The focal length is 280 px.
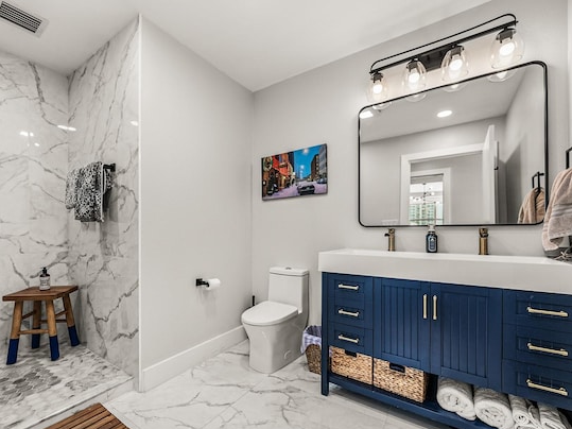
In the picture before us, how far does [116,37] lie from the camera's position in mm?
2163

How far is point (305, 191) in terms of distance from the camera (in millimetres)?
2601

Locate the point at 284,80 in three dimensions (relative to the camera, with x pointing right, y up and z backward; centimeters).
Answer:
(-2, 129, -282)

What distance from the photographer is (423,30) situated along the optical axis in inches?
85.8

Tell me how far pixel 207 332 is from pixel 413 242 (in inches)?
71.4

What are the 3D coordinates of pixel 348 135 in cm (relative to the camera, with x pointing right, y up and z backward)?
(51, 65, -243)

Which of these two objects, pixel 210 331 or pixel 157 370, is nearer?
pixel 157 370

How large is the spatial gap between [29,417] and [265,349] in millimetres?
1433

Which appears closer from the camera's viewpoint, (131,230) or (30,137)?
(131,230)

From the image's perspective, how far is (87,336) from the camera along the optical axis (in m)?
2.28

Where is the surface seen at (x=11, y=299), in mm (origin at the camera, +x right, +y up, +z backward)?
(-2024, -631, -1935)

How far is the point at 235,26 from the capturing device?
213cm

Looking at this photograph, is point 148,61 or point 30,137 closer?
point 148,61

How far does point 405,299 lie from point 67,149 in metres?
3.15

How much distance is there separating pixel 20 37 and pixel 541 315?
3767 millimetres

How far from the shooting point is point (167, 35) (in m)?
2.16

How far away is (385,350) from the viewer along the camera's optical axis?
1.68 meters

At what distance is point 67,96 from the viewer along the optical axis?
2673 mm

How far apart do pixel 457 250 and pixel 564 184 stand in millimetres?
673

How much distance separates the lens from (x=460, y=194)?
1.97m

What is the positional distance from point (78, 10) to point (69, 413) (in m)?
2.58
